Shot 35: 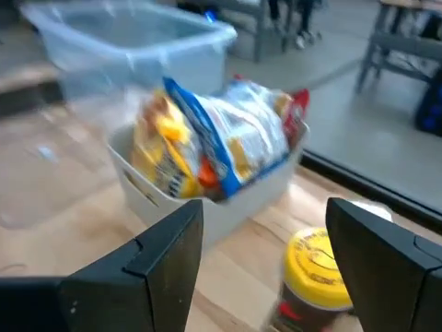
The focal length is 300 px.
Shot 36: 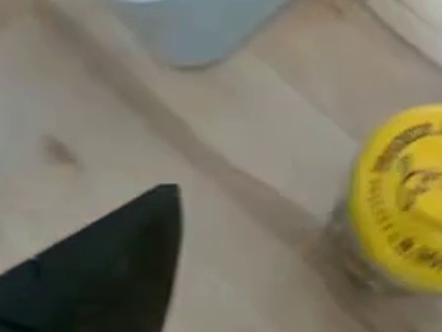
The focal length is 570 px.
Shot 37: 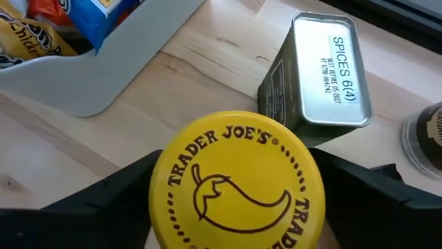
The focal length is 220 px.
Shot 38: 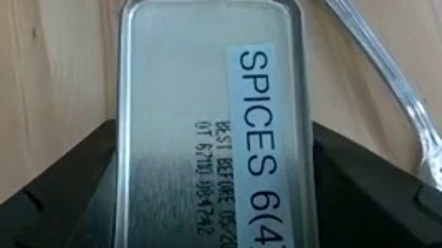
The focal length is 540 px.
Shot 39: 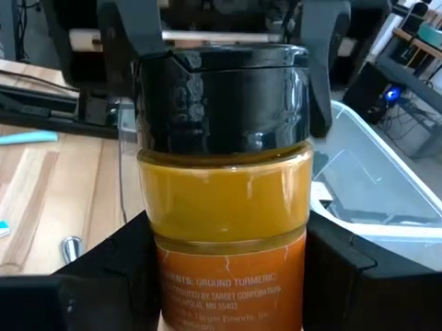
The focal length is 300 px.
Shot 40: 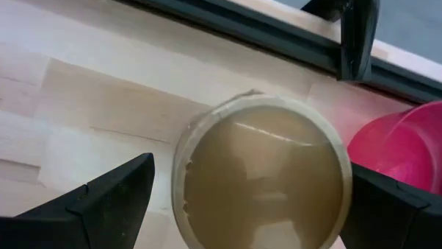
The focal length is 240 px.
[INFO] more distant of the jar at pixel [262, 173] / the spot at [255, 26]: spot at [255, 26]
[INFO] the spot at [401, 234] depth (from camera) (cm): 6
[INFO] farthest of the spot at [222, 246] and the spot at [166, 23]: spot at [166, 23]
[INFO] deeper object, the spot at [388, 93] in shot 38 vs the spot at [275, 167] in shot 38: spot at [388, 93] in shot 38
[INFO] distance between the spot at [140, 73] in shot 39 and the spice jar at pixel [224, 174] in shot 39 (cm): 3
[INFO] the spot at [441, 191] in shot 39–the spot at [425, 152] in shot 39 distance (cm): 44
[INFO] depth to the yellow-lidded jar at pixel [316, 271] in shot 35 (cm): 16
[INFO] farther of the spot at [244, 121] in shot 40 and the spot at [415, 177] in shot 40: spot at [415, 177] in shot 40
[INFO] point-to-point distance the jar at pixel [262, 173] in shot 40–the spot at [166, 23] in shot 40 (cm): 15
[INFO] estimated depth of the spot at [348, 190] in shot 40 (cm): 8
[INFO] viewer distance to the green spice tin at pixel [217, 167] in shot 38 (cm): 9
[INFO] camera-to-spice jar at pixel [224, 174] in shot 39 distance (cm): 6
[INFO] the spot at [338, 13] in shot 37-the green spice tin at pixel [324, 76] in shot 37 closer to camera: green spice tin at pixel [324, 76] in shot 37
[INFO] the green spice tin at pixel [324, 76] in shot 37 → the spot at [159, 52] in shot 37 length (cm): 14
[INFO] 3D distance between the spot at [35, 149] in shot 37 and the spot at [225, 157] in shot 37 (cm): 18
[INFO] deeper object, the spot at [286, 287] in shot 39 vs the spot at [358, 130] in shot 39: spot at [358, 130] in shot 39
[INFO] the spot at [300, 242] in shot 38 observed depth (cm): 9
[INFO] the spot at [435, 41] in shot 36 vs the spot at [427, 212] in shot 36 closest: spot at [427, 212] in shot 36
